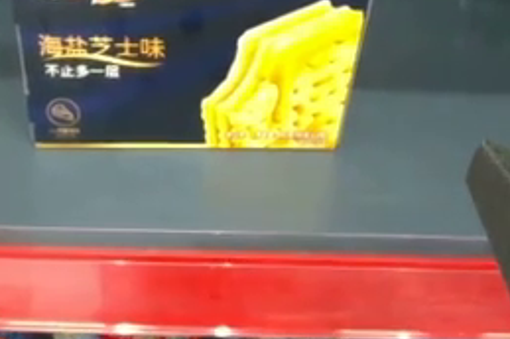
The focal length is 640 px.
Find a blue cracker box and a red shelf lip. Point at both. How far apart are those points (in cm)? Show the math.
Blue cracker box: at (191, 26), depth: about 29.2 cm
Red shelf lip: at (46, 288), depth: about 29.1 cm
Gap in the image plane: about 13.6 cm
Depth gap = 29.2 - 29.1 = 0.1 cm
Distance = sqrt(gap in the image plane^2 + depth gap^2) = sqrt(13.6^2 + 0.1^2) = 13.6 cm
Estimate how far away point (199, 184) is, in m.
0.309
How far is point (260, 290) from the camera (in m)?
0.287
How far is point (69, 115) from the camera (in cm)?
32.1
